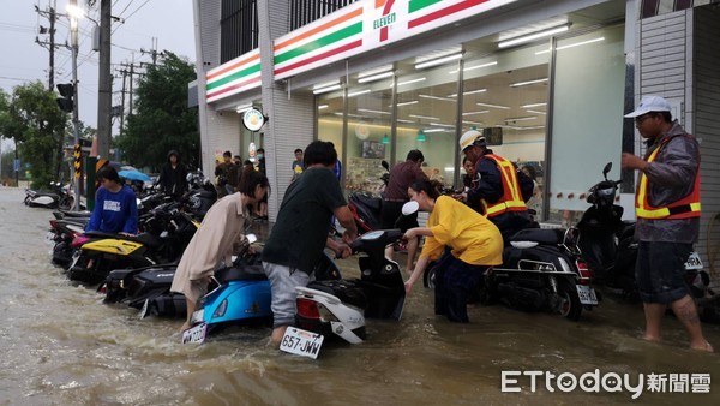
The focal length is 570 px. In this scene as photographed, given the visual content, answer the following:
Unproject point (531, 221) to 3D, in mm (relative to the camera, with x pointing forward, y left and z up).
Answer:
(5867, -1757, -191)

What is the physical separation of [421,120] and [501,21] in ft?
11.4

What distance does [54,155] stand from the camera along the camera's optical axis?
30.5 metres

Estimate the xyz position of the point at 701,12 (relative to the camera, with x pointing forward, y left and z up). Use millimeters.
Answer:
(5984, -3578, 1993)

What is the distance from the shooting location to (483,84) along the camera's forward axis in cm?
1057

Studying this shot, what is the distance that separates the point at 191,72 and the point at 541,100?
2253cm

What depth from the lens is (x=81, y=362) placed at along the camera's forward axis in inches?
154

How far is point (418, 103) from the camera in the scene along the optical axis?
12156 millimetres

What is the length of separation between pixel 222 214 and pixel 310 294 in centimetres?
111

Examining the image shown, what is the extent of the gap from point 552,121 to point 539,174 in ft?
2.87

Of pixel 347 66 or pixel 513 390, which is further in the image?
pixel 347 66

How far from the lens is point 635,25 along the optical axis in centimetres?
643

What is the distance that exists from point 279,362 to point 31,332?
90.8 inches

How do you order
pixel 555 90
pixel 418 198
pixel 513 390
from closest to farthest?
pixel 513 390, pixel 418 198, pixel 555 90

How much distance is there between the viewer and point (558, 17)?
8.12 m

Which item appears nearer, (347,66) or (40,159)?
(347,66)

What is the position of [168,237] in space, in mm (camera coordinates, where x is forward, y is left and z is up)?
(6996, 2345, -419)

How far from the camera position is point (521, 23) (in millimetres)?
8539

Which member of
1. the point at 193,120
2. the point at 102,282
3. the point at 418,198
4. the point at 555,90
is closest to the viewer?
the point at 418,198

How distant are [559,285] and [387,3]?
7.23m

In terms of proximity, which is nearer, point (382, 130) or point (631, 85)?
point (631, 85)

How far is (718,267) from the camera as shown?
20.8 feet

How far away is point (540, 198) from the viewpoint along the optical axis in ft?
30.3
